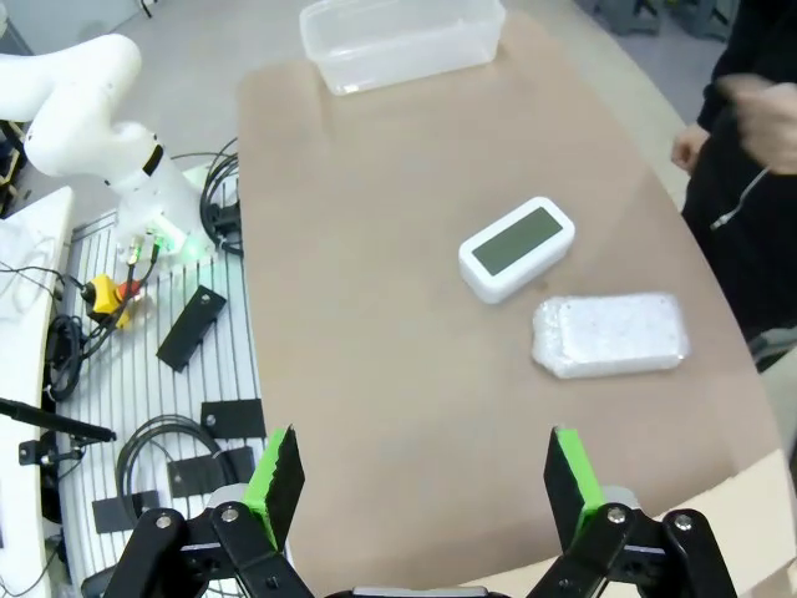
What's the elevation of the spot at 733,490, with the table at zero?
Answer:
4.8 inches
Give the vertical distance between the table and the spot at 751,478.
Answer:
4.8 inches
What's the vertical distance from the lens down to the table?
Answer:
19.2 inches
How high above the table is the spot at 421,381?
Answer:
0.0 inches
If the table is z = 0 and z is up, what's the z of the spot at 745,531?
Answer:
4.6 inches
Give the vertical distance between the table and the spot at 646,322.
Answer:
2.0 inches
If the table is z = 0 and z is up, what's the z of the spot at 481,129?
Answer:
0.0 inches
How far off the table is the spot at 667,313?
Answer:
2.0 inches
